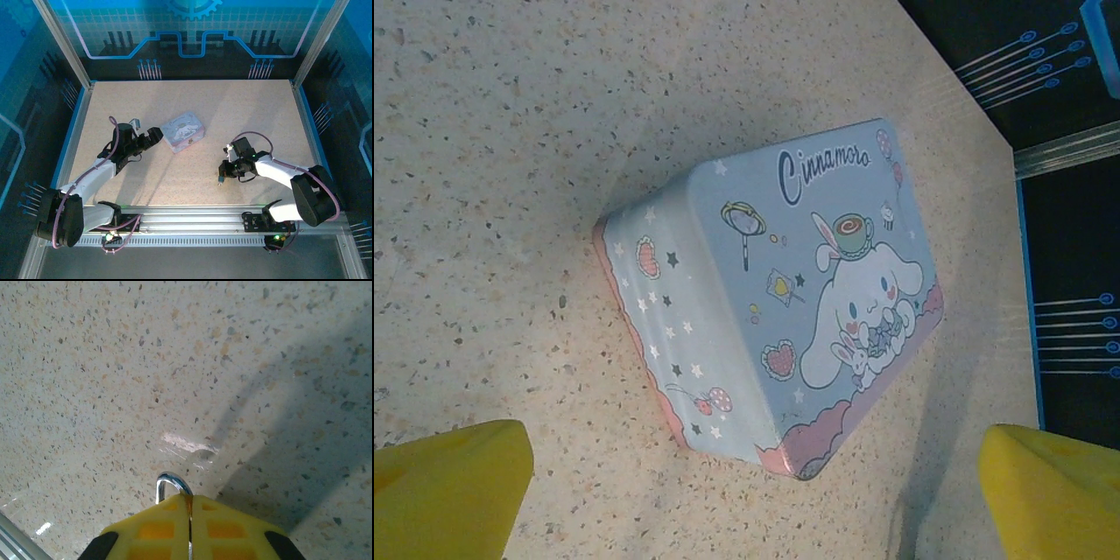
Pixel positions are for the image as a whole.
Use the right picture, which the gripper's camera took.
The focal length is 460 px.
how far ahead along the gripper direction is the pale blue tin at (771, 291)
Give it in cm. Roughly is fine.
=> 9 centimetres
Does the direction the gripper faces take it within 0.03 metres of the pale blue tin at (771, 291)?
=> yes
